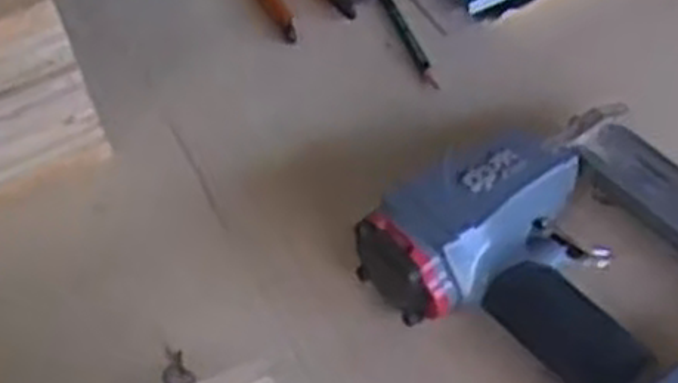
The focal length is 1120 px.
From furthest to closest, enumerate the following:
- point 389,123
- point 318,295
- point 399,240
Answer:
point 389,123
point 318,295
point 399,240

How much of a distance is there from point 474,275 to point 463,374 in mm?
56

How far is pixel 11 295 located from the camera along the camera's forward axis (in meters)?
0.61

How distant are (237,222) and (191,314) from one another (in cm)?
6.0

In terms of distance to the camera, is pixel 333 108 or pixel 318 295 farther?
pixel 333 108

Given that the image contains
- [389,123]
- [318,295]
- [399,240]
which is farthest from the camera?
[389,123]

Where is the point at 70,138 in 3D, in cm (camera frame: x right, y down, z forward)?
(-14.7, -2.9, 63.5)

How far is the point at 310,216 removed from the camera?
24.38 inches

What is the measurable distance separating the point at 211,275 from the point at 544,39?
0.823 ft

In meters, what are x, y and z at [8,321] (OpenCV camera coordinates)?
(-0.169, 0.067, 0.597)

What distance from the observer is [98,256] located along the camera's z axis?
0.61 meters

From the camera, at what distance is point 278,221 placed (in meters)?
0.62

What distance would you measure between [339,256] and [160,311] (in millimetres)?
96

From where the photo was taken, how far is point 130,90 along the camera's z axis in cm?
69.2

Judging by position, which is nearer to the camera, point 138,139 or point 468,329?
point 468,329

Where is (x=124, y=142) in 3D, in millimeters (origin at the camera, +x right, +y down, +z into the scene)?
(-122, -28, 662)

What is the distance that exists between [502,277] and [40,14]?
0.871ft

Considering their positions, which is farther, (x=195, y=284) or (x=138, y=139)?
(x=138, y=139)

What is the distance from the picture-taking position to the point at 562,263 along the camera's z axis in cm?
54.6

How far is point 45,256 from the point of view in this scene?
615 millimetres

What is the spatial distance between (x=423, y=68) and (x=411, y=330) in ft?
0.59

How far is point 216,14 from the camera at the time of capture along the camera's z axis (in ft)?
2.40

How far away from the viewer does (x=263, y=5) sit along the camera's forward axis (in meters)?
0.73
